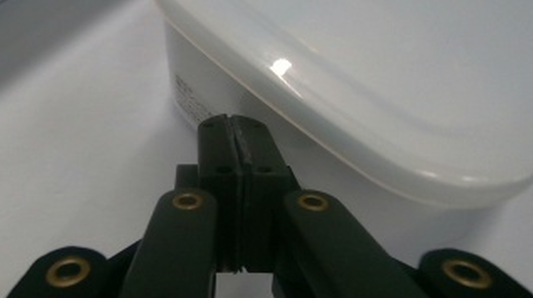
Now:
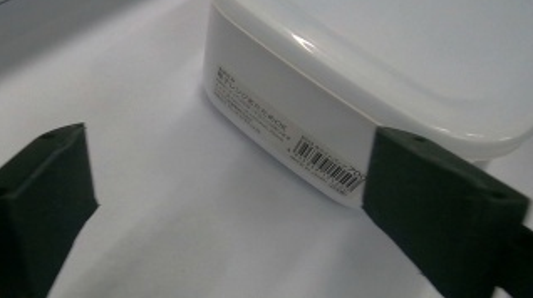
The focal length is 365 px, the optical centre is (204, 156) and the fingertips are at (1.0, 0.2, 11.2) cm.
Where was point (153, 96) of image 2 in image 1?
[124, 113]
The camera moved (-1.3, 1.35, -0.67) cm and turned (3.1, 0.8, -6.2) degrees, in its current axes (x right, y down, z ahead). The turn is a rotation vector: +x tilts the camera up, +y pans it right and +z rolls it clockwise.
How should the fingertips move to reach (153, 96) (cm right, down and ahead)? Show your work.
Same point in image 1: (124, 113)
Lens distortion: small
Corrected for the turn = (124, 113) rotated by (-3.1, -0.8, 6.2) degrees = (123, 124)
Shift in x = 123 - 153 = -30 px
Pixels from centre = 123 - 204 = -81 px
Depth = (focal length * move right - pixels from centre * move ahead) / shift = (365 * (-1.3) - (-81) * (-0.67)) / (-30) = (-474.5 - 54.27) / (-30) = -528.77 / (-30) = 17.6 cm
Right of the camera = (x - centre x) * depth / focal length = (153 - 204) * 17.6 / 365 = -2.5 cm
Down from the camera = (y - centre y) * depth / focal length = (96 - 156) * 17.6 / 365 = -2.9 cm
Offset = (right, down, depth) - fingertips = (-2.5, -2.9, 17.6) - (1.0, 0.2, 11.2) = (-3.5, -3.1, 6.4) cm
Is that point where the fingertips would close? no
